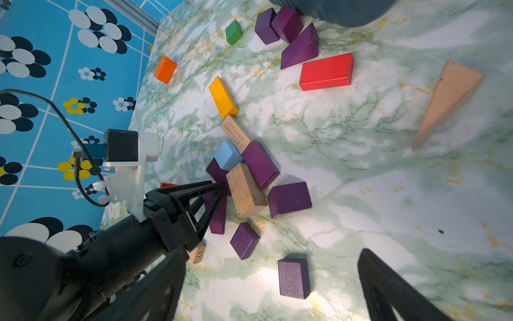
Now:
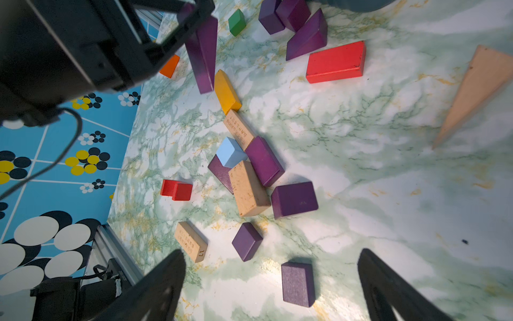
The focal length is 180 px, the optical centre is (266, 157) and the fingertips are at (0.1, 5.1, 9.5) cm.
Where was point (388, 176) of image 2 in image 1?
[374, 175]
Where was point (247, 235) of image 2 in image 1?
[245, 235]
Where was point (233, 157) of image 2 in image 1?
[231, 160]
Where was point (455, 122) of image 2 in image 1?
[429, 126]
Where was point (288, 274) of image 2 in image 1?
[285, 269]
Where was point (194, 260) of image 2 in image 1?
[192, 261]
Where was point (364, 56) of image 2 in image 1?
[352, 66]
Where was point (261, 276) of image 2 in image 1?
[258, 273]
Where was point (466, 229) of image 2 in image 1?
[442, 220]
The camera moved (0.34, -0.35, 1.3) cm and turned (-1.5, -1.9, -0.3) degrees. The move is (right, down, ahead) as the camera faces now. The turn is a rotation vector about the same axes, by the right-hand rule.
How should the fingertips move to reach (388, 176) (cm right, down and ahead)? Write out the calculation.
Same point in image 1: (374, 175)
Lens distortion: small
Corrected for the turn = (374, 175) rotated by (1.5, 1.9, 0.3) degrees = (382, 171)
Shift in x = 382 - 388 = -6 px, too small to triangulate
Depth by eye ≈ 16.0 cm
Right of the camera = (x - centre x) · depth / focal length = (388 - 266) · 16.0 / 180 = 10.8 cm
Down from the camera = (y - centre y) · depth / focal length = (176 - 157) · 16.0 / 180 = 1.7 cm
Offset = (right, down, depth) - fingertips = (10.8, 1.7, 16.0) - (0.1, 5.1, 9.5) = (10.7, -3.4, 6.5) cm
Between the fingers? no
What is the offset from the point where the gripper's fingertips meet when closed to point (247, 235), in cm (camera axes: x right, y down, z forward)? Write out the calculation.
Same point in image 1: (245, 235)
Lens distortion: small
Corrected for the turn = (245, 235) rotated by (1.5, 1.9, 0.3) degrees = (251, 229)
Shift in y = 229 - 235 = -6 px, too small to triangulate
Depth by eye ≈ 21.7 cm
Right of the camera ≈ -2.2 cm
Down from the camera ≈ 8.9 cm
Offset = (right, down, depth) - fingertips = (-2.2, 8.9, 21.7) - (0.1, 5.1, 9.5) = (-2.3, 3.8, 12.2) cm
Between the fingers? no
